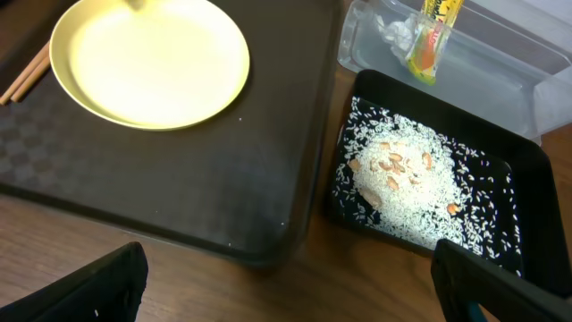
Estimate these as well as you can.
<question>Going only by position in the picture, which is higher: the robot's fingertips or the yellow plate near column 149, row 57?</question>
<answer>the yellow plate near column 149, row 57</answer>
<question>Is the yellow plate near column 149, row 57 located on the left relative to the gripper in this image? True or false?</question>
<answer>true</answer>
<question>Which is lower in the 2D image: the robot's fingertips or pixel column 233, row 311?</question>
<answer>pixel column 233, row 311</answer>
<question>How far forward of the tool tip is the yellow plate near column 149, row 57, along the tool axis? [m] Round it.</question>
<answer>0.25 meters</answer>
